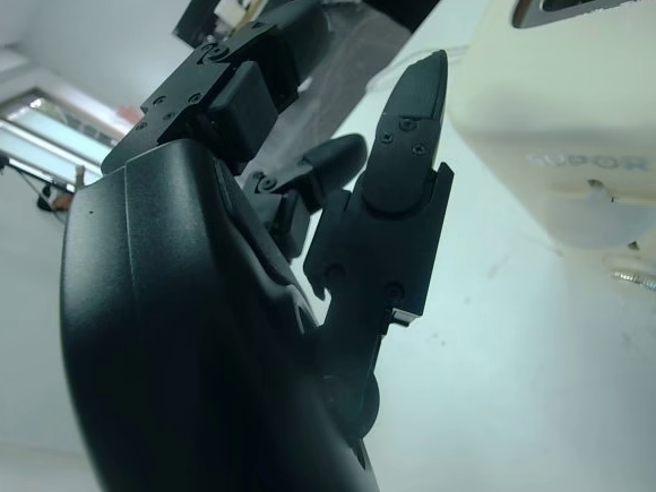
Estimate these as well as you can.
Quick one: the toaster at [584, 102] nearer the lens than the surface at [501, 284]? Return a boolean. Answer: True
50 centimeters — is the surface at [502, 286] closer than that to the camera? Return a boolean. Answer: True
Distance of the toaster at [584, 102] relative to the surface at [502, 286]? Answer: 17.4 centimeters.
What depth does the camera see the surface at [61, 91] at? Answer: 331.2 centimeters.
